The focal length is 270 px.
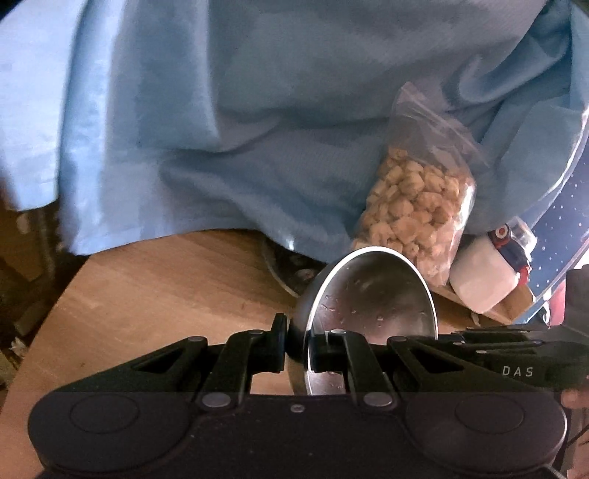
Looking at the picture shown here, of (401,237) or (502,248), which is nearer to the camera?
(401,237)

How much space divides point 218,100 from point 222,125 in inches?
1.23

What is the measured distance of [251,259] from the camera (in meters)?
0.338

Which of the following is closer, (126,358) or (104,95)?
(104,95)

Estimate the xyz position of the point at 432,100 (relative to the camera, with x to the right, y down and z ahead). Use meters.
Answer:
(0.165, -0.187, 0.270)

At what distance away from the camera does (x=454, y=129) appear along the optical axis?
26.4 centimetres

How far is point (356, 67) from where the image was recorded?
0.227 m

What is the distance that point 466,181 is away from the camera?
275 millimetres

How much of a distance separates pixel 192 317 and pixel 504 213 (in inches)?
16.41

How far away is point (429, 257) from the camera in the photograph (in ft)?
1.003

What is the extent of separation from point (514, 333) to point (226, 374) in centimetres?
22.0

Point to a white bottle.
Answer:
(486,276)

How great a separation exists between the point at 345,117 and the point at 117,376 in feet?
1.088

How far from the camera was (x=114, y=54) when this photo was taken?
0.118 metres

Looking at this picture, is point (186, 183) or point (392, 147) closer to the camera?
point (186, 183)

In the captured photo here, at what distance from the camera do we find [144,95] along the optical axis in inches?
7.09

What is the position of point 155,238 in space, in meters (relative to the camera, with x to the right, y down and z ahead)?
(-0.162, -0.017, 0.286)

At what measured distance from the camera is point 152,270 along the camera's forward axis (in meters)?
0.256
